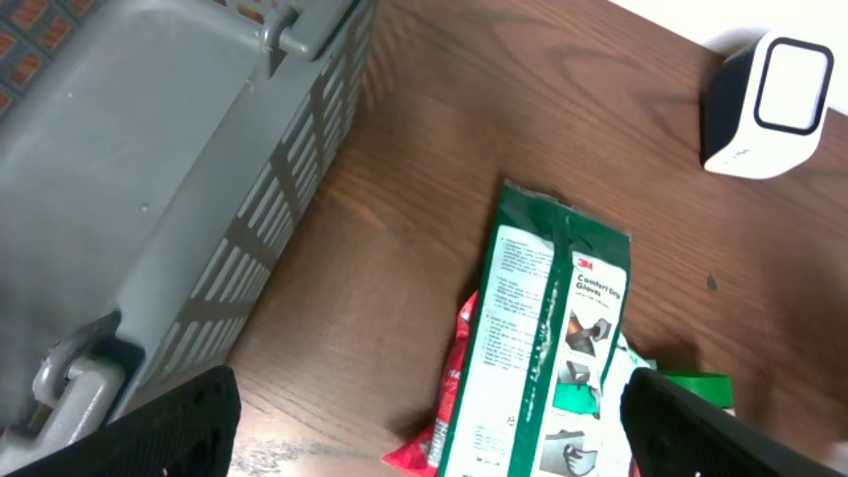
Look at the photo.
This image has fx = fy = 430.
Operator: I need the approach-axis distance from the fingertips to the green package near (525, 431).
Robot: 16.2 cm
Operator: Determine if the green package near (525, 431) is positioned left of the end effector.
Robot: nope
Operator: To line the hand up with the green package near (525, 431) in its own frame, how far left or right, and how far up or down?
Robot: 7.7 cm right; 20.7 cm down
